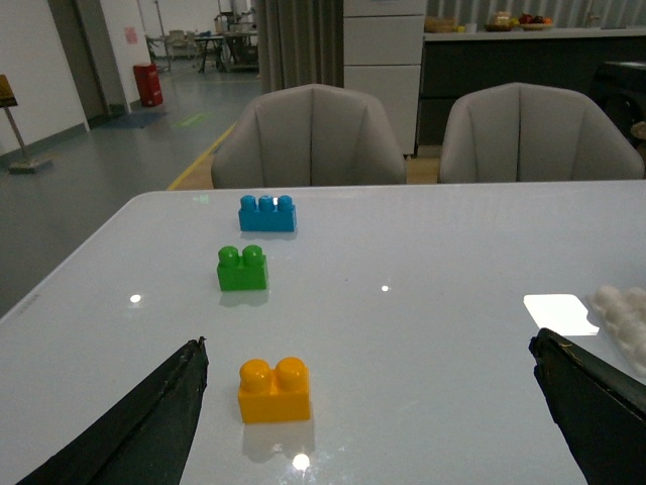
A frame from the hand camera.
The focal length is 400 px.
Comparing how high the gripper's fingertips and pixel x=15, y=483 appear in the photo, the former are higher.
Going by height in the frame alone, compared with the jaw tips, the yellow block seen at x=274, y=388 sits lower.
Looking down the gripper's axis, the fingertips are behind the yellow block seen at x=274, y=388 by 17.0 cm.
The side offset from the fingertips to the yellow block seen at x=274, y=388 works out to 5.2 cm to the left.
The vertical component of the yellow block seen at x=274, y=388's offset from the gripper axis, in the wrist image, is 21.6 cm down.
